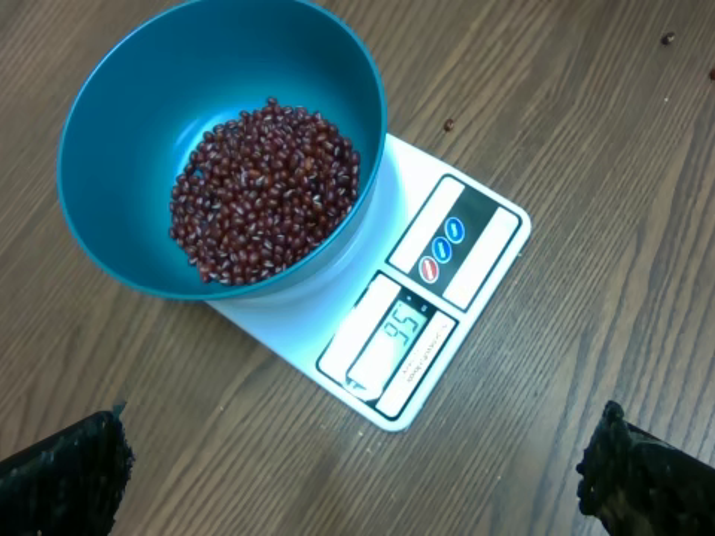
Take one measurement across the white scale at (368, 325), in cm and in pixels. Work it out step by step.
True size ≈ 15.1 cm
Edges: (303, 373), (450, 167)
Size in pixels = √((450 - 303)² + (373 - 167)²) = 253 px
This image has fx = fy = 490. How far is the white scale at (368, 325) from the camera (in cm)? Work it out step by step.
Distance = focal length × true size / size in pixels = 490 × 15.1 / 253 = 29.2 cm
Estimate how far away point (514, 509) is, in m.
0.26
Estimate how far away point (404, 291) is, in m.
0.28
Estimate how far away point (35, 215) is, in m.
0.36
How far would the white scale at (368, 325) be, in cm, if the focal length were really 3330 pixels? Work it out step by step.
Distance = focal length × true size / size in pixels = 3330 × 15.1 / 253 = 198.7 cm
